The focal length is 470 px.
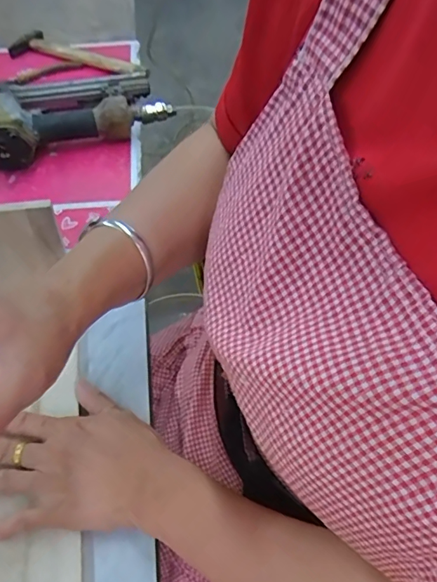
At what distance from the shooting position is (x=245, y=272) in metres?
0.260

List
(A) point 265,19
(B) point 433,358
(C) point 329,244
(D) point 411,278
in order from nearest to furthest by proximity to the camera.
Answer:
(B) point 433,358
(D) point 411,278
(C) point 329,244
(A) point 265,19

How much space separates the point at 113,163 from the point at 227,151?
0.320 metres

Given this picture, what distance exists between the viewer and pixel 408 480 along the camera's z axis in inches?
6.68

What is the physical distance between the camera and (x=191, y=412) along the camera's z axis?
0.421m

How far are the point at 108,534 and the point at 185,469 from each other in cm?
8.6

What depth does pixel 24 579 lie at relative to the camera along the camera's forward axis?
306mm

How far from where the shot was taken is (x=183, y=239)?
350 millimetres

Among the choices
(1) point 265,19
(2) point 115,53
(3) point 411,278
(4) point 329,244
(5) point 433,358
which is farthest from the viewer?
(2) point 115,53

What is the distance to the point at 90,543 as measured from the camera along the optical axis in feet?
1.080

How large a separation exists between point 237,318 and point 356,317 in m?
0.070

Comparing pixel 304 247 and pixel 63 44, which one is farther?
pixel 63 44

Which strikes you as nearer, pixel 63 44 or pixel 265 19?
pixel 265 19

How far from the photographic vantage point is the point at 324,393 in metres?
0.193

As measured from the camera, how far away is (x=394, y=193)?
197 mm

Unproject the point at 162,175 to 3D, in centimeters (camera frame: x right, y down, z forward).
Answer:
(-4.4, -8.7, 37.7)

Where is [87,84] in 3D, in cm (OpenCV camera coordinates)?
(-19.2, -29.7, 72.4)

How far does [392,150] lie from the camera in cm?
19.8

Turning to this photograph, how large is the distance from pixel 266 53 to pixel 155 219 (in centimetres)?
12.4

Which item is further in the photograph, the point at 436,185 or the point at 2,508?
the point at 2,508

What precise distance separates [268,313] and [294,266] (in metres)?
0.026

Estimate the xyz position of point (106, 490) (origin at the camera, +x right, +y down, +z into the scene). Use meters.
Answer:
(-0.079, 0.141, 0.315)

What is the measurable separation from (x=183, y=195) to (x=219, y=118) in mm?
65
